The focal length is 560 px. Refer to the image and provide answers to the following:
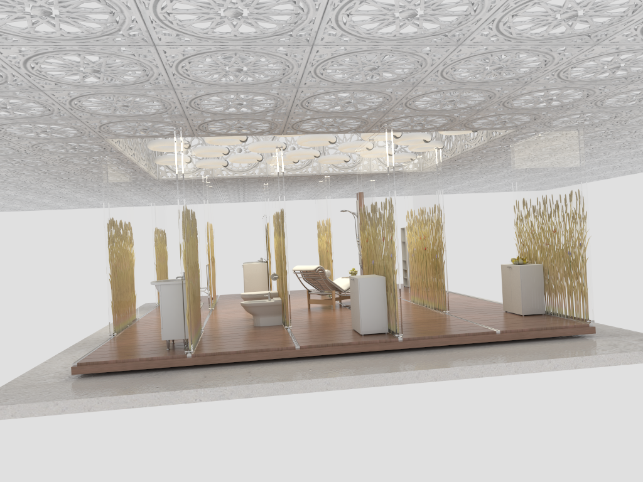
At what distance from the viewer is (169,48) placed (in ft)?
14.4

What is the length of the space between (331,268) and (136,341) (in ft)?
16.9

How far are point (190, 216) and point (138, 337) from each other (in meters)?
2.09

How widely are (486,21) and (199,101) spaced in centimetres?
314

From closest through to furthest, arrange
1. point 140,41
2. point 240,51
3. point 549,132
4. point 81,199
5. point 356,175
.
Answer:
1. point 140,41
2. point 240,51
3. point 549,132
4. point 356,175
5. point 81,199

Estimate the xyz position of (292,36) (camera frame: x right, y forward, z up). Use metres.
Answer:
(-0.22, 4.25, 1.57)

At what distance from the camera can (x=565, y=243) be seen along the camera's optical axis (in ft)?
24.5

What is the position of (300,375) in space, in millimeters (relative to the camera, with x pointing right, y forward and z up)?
(-219, 5786, -1400)

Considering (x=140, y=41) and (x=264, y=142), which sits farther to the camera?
(x=264, y=142)

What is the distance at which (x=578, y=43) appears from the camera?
4.76 metres

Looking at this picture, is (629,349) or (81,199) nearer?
(629,349)

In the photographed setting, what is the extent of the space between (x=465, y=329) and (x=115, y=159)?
6.36 meters

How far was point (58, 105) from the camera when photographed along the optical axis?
19.3 ft

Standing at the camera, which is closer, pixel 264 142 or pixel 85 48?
pixel 85 48

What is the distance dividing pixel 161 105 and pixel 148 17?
7.79ft

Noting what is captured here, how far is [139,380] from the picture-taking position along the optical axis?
5.96 metres

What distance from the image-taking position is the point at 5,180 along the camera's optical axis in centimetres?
1141

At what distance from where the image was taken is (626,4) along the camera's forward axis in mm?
3980

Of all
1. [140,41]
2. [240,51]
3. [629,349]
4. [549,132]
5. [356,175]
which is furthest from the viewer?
[356,175]

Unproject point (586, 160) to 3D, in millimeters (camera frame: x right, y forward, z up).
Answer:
(6121, 12847, 1862)

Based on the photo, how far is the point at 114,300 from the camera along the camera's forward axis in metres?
8.06

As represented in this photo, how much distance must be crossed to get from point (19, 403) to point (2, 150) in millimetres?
4523

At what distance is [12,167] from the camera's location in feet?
32.1
